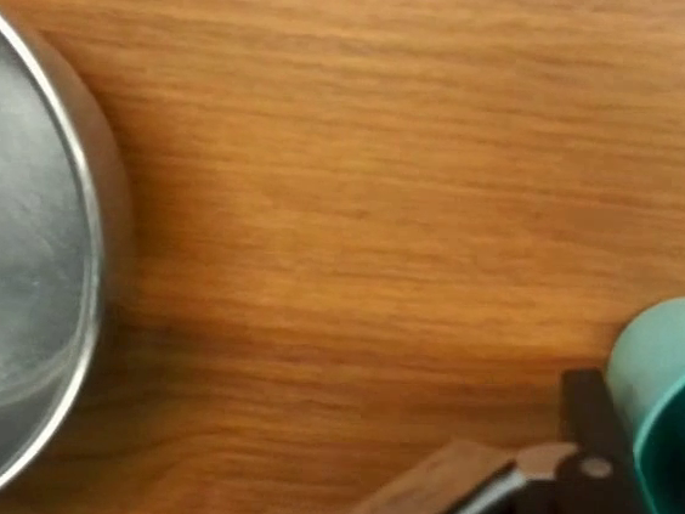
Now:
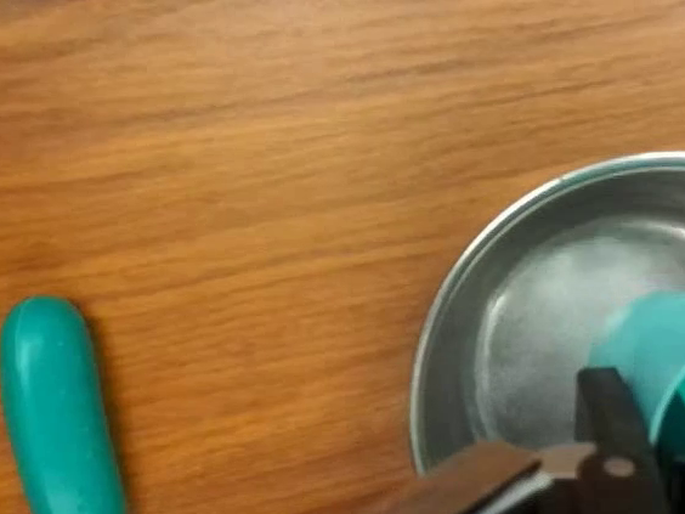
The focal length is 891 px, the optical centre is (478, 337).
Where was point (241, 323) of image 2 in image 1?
out of view
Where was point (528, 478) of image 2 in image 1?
on the gripper
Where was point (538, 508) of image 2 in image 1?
on the gripper
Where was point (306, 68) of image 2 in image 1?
out of view
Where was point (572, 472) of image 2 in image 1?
on the gripper
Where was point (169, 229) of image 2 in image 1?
out of view
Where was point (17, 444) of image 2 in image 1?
out of view
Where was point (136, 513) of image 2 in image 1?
out of view
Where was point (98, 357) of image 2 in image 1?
out of view
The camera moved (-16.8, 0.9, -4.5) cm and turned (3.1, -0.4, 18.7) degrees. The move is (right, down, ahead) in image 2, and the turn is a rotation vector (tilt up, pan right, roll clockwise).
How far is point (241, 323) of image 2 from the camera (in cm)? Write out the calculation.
In image 1: out of view, so can't triangulate
Depth by eye ≈ 25.7 cm
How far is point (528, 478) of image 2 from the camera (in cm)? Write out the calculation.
In image 1: it moves with the camera, so can't triangulate
Depth by eye ≈ 12.4 cm
